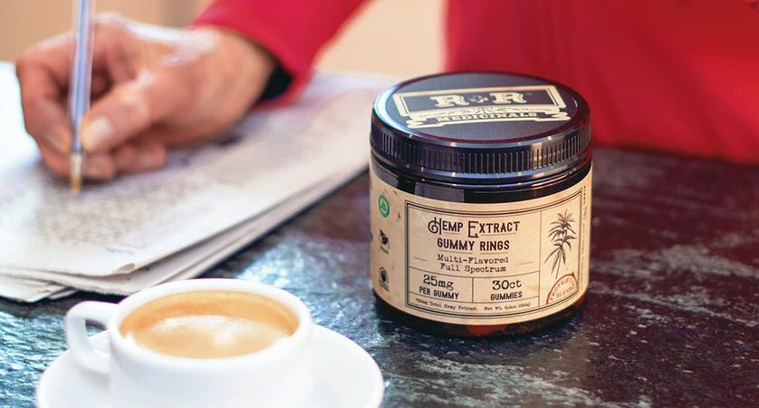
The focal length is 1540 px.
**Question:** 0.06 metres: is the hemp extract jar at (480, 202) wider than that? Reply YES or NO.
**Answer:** YES.

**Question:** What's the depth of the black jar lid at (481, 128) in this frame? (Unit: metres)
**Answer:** 0.522 metres.

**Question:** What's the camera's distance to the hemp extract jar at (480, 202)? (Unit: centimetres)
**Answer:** 51.2 centimetres.

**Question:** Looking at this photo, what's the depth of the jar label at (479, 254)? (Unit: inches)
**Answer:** 20.3 inches.

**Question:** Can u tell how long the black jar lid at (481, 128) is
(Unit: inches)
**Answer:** 2.9 inches.

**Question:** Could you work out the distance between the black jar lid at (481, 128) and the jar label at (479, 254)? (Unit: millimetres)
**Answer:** 43 millimetres.

